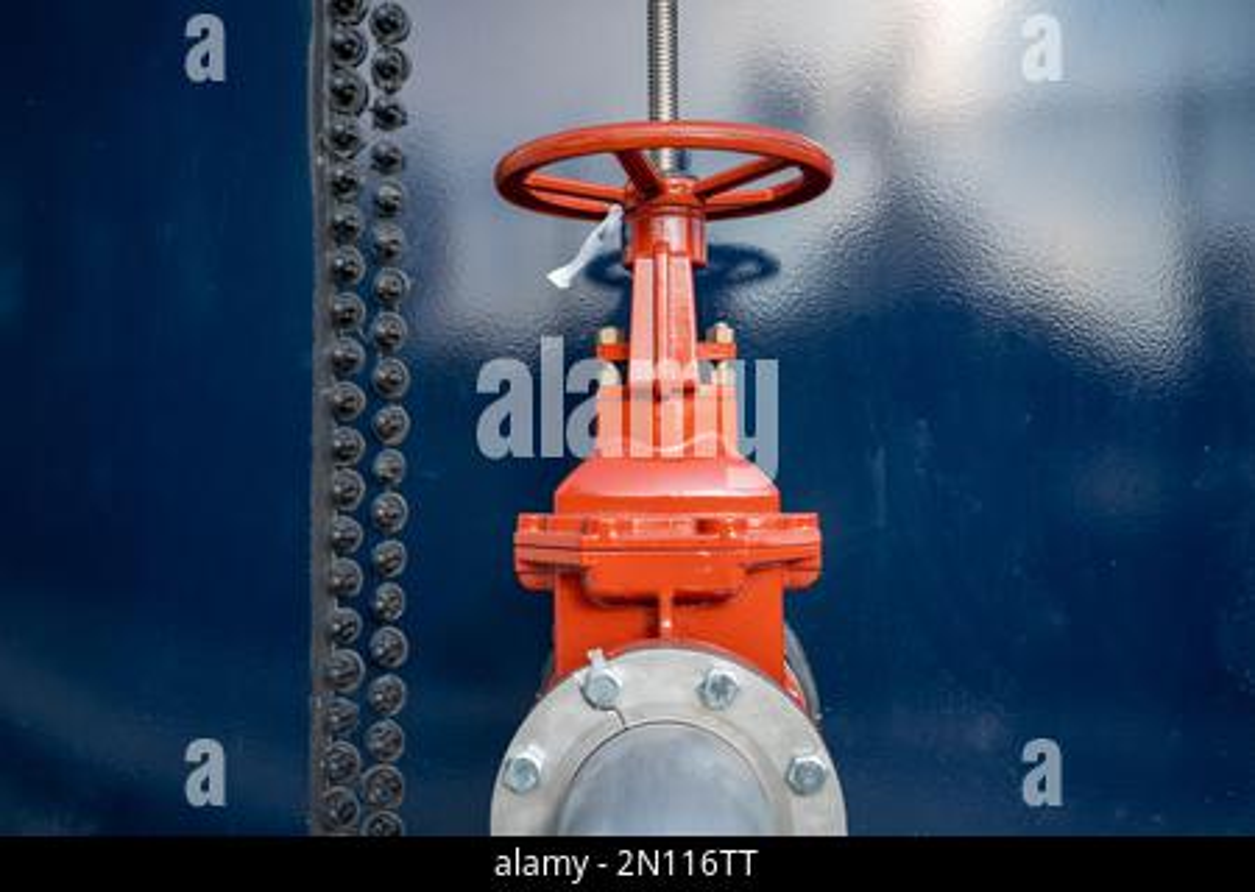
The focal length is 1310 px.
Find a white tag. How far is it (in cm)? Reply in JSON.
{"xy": [589, 249], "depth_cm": 121.4}
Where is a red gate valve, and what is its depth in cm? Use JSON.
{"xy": [670, 416], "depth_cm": 117.4}
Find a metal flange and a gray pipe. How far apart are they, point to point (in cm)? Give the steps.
Metal flange: pixel (679, 714), depth ≈ 103.4 cm
Gray pipe: pixel (665, 787), depth ≈ 95.1 cm
Offset in the image plane ≈ 3.8 cm
Depth offset = 103.4 − 95.1 = 8.3 cm
Total distance = √(offset in the image plane² + depth offset²) = √(3.8² + 8.3²) = 9.1 cm
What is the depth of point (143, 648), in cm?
150.8
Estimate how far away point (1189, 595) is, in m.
1.48
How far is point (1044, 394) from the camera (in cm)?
148.0
